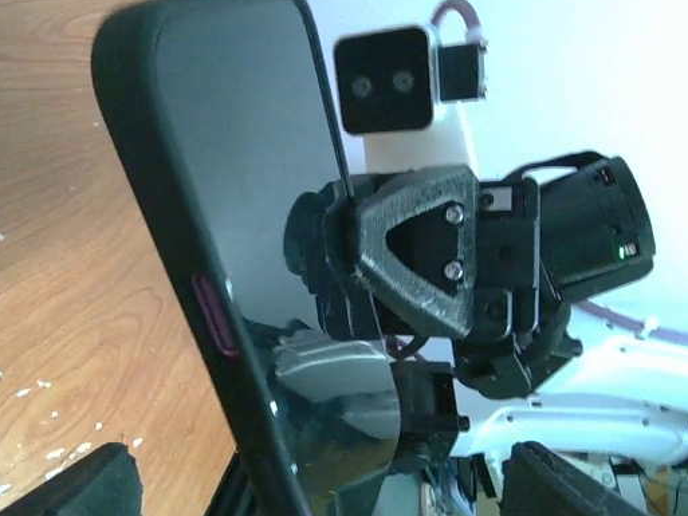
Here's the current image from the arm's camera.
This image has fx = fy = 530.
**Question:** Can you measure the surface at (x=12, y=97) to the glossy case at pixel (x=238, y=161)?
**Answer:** 26.5 cm

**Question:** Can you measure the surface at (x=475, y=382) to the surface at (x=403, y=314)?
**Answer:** 17.6 cm

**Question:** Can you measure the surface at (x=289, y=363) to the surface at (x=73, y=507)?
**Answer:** 5.2 cm

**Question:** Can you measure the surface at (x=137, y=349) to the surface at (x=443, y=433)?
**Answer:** 23.9 cm

